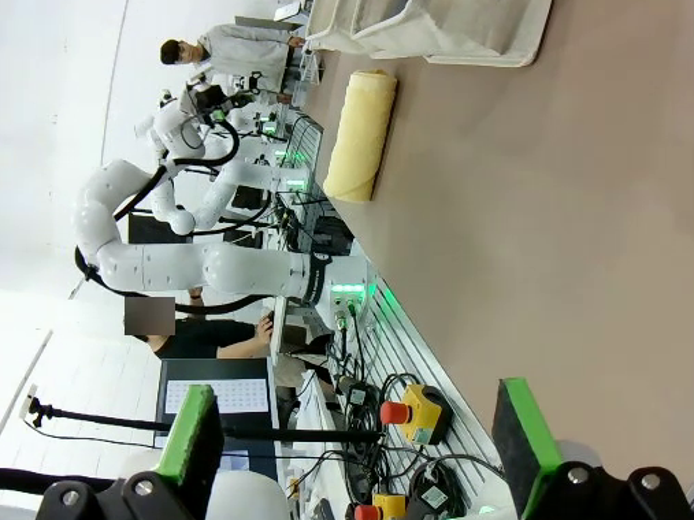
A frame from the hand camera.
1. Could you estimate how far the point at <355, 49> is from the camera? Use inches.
31.5 in.
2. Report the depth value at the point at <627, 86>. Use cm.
30.0 cm.
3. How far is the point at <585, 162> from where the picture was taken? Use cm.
34.2 cm.
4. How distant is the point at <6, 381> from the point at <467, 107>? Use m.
3.904 m.
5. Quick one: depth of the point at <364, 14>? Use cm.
61.7 cm.
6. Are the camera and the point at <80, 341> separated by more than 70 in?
Yep.
